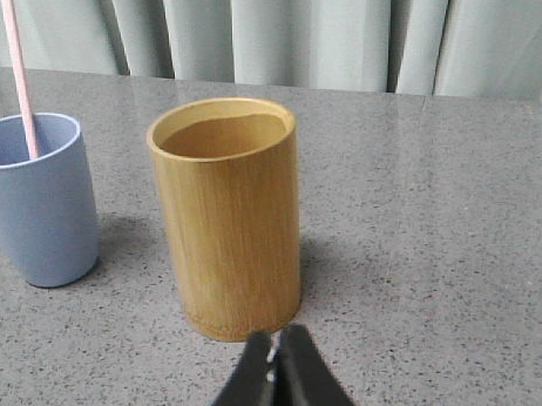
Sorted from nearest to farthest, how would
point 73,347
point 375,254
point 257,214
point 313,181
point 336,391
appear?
point 336,391
point 257,214
point 73,347
point 375,254
point 313,181

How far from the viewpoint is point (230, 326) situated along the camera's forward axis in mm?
347

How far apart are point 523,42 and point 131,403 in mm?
544

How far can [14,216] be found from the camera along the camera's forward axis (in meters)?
0.364

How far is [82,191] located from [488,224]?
30.0 cm

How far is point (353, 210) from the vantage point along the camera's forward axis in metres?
0.472

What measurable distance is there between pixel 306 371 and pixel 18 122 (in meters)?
0.370

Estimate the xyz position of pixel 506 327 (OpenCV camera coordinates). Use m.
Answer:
(0.144, 0.077, 0.354)

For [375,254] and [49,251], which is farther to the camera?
[375,254]

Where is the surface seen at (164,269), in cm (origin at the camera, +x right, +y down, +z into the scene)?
(-7.7, 4.8, 42.0)

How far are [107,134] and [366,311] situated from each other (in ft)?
1.221

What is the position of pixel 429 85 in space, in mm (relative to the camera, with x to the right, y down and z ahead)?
(181, -134, 661)

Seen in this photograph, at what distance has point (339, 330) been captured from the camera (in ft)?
1.178

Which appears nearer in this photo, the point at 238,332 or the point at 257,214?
the point at 257,214

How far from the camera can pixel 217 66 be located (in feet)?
2.488

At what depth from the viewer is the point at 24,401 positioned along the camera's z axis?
328mm

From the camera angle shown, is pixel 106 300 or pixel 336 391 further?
pixel 106 300

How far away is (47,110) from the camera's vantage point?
2.230 ft

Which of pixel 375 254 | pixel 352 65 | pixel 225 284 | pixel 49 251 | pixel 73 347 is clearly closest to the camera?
pixel 225 284

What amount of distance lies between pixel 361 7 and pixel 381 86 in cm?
9.6

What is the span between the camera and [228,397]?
0.278 ft

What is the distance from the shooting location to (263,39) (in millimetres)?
696

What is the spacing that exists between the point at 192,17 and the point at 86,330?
46.6 centimetres
